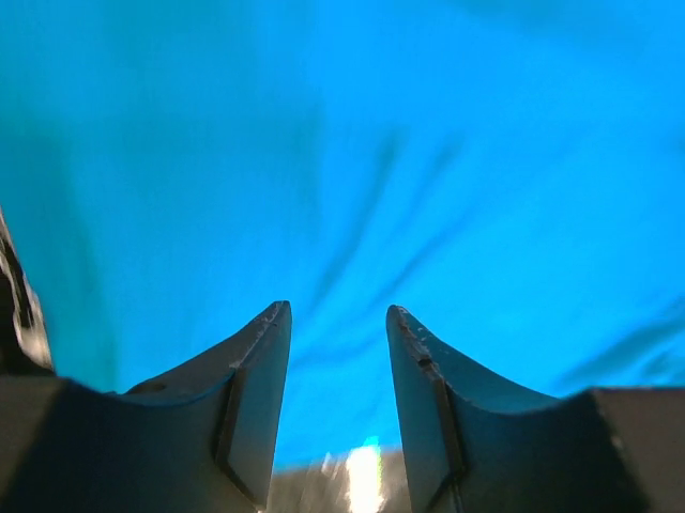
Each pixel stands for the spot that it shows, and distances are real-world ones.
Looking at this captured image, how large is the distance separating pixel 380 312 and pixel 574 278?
137mm

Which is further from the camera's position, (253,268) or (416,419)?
(253,268)

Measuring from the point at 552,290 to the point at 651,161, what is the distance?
4.05 inches

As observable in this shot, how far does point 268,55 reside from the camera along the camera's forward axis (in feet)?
0.709

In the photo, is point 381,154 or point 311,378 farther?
point 311,378

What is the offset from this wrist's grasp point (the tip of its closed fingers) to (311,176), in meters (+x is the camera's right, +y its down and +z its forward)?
(-0.017, -0.068, 0.092)

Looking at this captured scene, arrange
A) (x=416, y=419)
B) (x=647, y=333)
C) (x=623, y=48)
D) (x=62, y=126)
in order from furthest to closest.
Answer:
(x=647, y=333)
(x=623, y=48)
(x=62, y=126)
(x=416, y=419)

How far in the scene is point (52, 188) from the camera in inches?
8.79

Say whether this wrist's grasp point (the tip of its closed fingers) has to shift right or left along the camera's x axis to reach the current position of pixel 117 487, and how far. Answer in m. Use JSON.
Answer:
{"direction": "left", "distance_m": 0.023}

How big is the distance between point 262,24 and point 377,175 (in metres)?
0.100

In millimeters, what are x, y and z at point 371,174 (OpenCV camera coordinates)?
(16, -50, 246)

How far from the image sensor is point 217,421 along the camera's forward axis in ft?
0.223

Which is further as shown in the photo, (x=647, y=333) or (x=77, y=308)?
(x=647, y=333)

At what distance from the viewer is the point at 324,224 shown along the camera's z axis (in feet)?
0.826

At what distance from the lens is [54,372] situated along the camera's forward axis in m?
0.256

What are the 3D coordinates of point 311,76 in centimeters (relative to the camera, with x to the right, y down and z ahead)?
(-1.7, -9.9, 22.3)

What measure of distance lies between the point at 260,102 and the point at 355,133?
5.5 cm

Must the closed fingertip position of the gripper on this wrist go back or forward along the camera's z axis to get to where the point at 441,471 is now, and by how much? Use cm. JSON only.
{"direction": "back", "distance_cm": 7.4}

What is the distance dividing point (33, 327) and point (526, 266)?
0.311 metres

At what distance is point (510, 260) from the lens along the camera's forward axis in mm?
277

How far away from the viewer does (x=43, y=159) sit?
0.715 feet

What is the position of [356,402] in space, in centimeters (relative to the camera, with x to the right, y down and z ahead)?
(0.9, 10.0, 29.4)

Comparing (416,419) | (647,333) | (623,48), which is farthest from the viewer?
(647,333)

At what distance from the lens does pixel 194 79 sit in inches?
8.48

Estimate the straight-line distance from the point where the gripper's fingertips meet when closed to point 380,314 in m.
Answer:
0.130

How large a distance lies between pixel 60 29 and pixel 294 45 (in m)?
0.113

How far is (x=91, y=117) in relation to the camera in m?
0.215
